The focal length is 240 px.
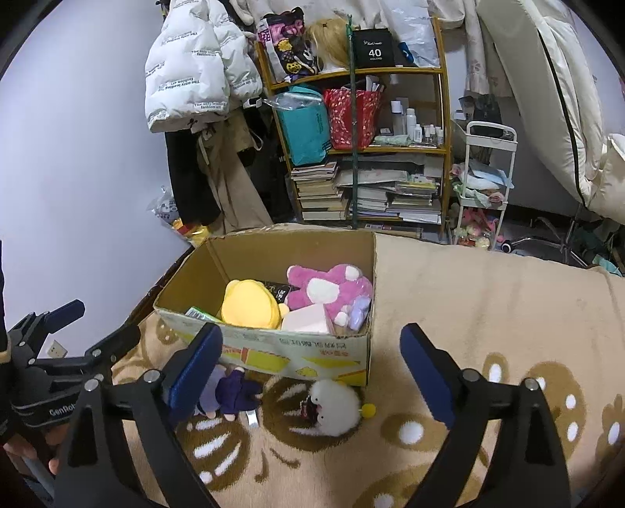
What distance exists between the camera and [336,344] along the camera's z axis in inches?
7.20

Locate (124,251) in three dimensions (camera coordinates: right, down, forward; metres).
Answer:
(-0.881, -0.039, 0.886)

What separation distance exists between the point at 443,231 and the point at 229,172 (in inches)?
39.55

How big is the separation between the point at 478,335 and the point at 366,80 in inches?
34.33

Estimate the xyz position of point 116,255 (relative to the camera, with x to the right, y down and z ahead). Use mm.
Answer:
(-900, -19, 849)

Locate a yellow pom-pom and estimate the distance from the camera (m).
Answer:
(368, 411), 0.204 m

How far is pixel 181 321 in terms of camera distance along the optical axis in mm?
228

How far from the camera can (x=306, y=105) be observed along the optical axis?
763 millimetres

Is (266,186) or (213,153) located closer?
(213,153)

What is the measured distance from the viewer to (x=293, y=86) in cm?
76.7

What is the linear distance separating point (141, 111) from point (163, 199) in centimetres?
48.7

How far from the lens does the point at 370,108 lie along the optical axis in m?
0.763

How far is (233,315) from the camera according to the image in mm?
295

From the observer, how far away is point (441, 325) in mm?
277

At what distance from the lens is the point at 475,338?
24.8cm

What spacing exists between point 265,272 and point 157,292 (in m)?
1.058

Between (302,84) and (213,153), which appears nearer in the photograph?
(302,84)
